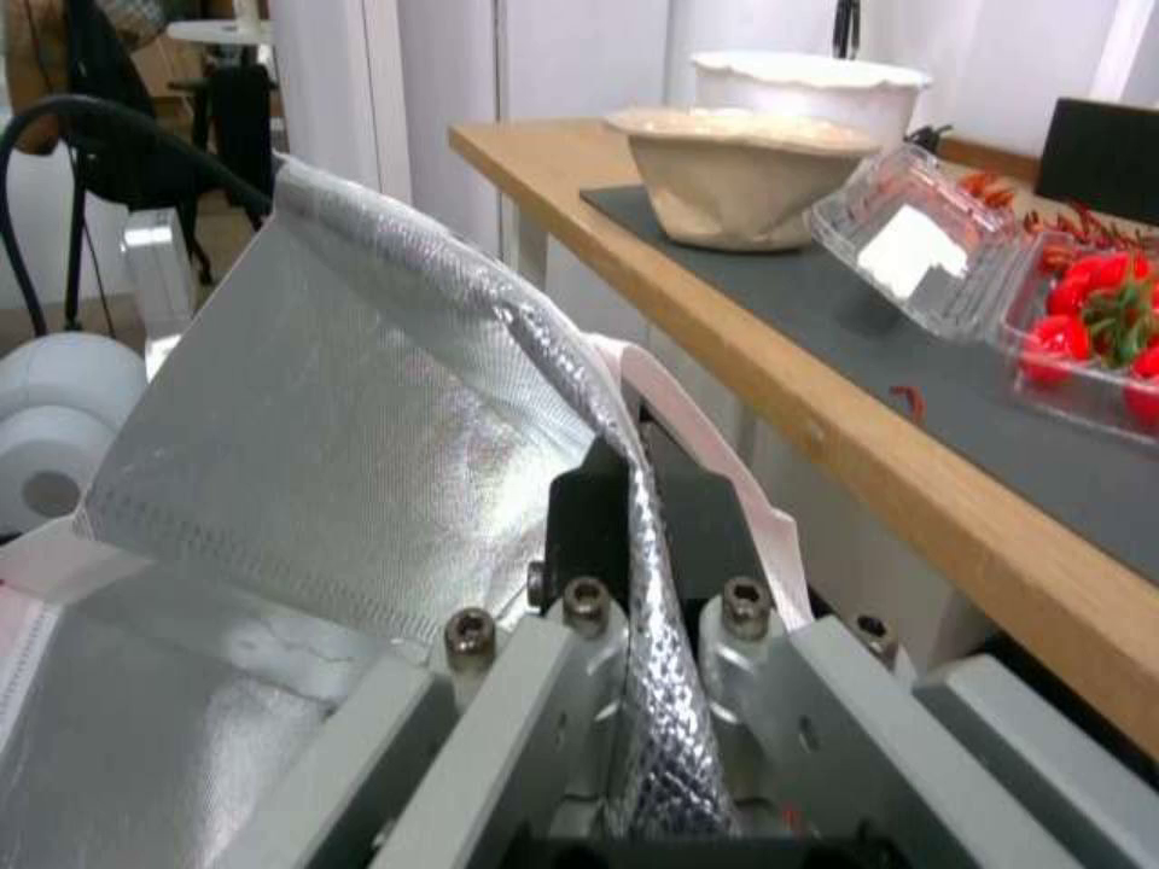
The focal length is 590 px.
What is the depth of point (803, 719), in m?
0.082
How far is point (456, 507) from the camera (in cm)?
17.4
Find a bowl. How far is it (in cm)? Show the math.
Location: (867, 100)
Edge pixels: (695, 75), (912, 111)
Size in pixels = √((912 - 695)² + (111 - 75)²) = 220 px
Real size ≈ 18.7 cm
Depth = focal length × real size / size in pixels = 590 × 18.7 / 220 = 50.1 cm
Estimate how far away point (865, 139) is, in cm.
39.9
